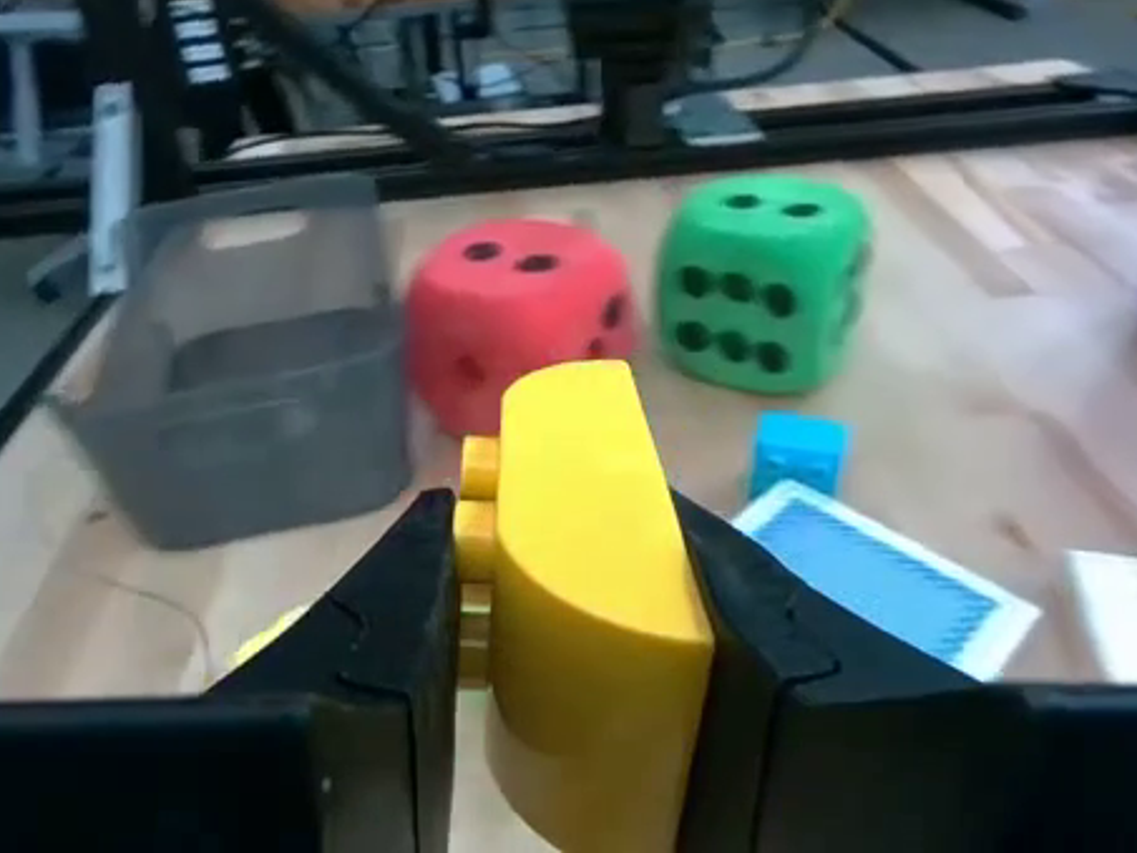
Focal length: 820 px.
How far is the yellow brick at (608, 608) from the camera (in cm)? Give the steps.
True span ≈ 2.3 cm
Edge pixels: (486, 628), (700, 594)
Span in the image = √((700 − 486)² + (628 − 594)²) = 217 px
Distance = focal length × true span / span in the image = 820 × 2.3 / 217 = 8.7 cm
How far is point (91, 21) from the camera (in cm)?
53.9
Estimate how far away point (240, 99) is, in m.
1.548
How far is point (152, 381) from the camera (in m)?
0.414
